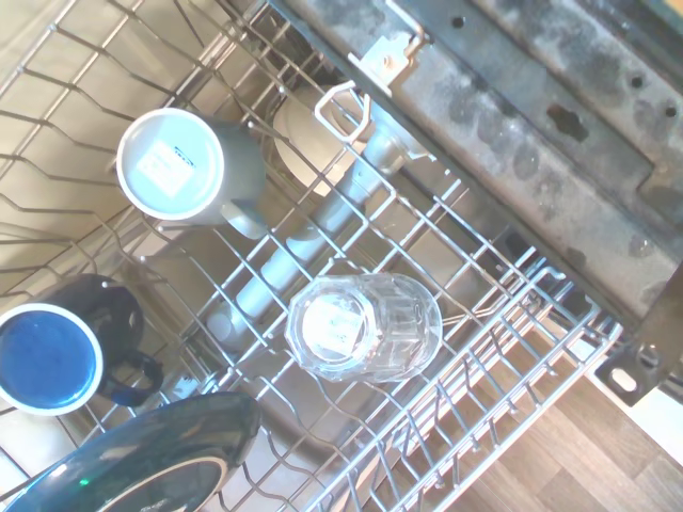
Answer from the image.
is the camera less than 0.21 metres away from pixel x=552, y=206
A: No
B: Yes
A
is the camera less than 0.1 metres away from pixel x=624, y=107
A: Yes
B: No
B
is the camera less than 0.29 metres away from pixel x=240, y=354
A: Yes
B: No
B
